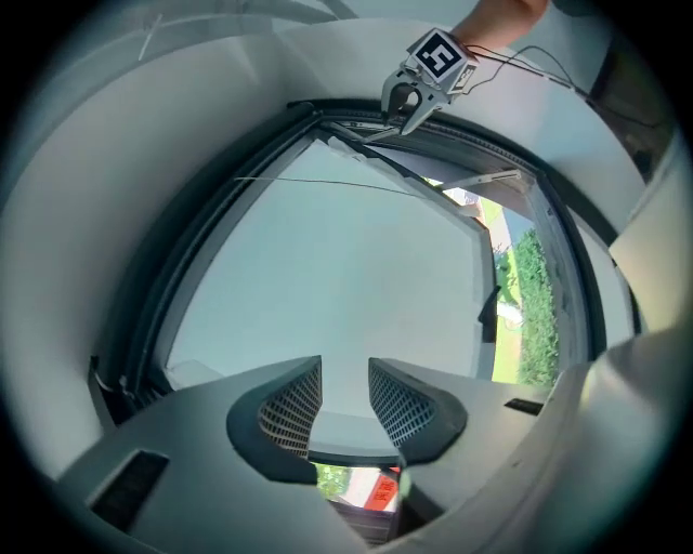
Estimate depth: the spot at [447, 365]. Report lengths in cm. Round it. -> 36 cm
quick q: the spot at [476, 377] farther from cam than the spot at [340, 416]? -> Yes
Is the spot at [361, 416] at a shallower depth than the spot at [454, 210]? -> Yes
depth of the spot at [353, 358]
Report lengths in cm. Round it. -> 31 cm
